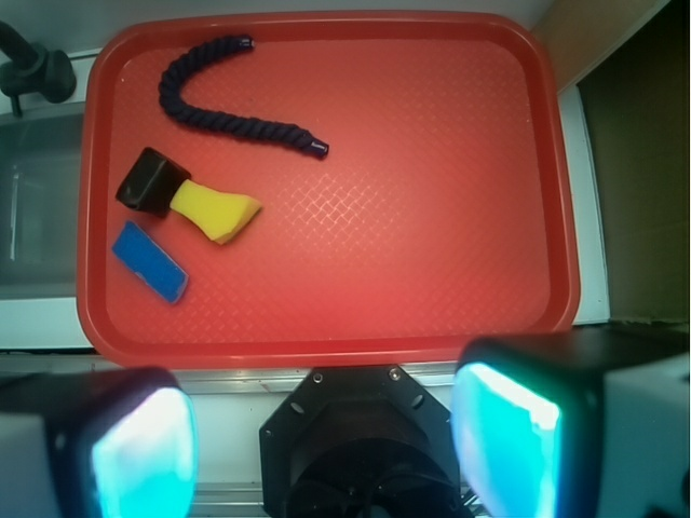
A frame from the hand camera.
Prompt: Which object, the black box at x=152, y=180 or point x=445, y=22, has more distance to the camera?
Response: point x=445, y=22

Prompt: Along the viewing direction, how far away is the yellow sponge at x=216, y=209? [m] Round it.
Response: 0.27

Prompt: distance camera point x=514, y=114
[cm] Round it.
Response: 31

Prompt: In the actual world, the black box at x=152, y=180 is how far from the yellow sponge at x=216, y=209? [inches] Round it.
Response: 2

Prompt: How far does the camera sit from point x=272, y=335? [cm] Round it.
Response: 29

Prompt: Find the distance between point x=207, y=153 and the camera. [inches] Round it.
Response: 12

